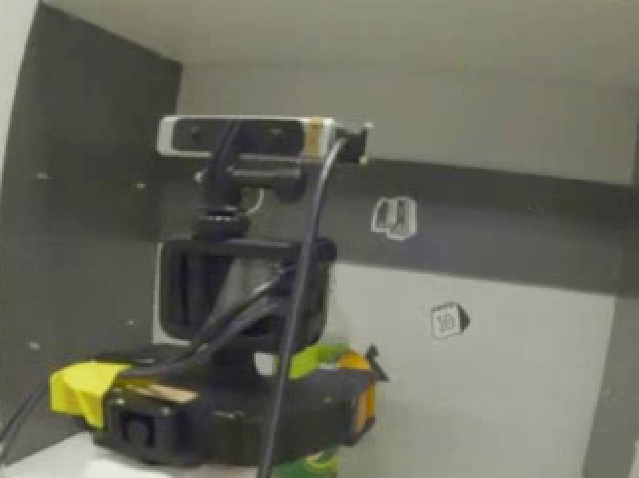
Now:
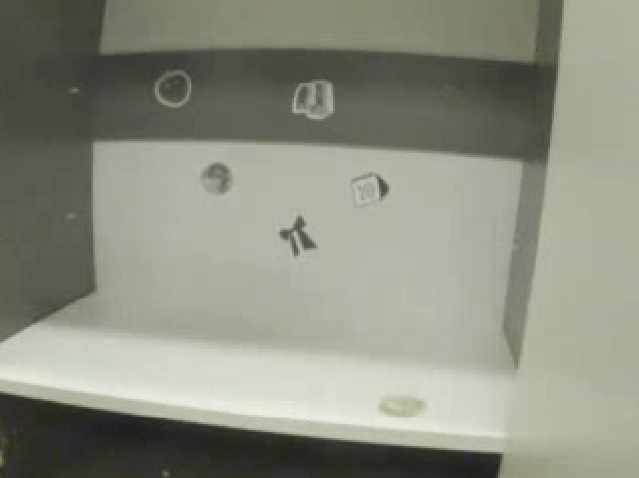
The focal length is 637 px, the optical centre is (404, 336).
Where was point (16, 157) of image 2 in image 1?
[70, 256]
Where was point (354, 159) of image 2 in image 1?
[434, 286]
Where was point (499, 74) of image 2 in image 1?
[594, 197]
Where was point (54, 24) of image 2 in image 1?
[119, 110]
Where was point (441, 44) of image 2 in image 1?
[536, 161]
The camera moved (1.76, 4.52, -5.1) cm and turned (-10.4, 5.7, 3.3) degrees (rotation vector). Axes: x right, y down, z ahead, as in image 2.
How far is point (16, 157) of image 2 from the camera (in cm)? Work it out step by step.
Match in image 1: (70, 256)
Lens distortion: too large to triangulate
Depth ≈ 51.9 cm
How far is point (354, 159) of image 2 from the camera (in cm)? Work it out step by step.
Match in image 1: (434, 286)
Lens distortion: too large to triangulate
Depth ≈ 66.6 cm
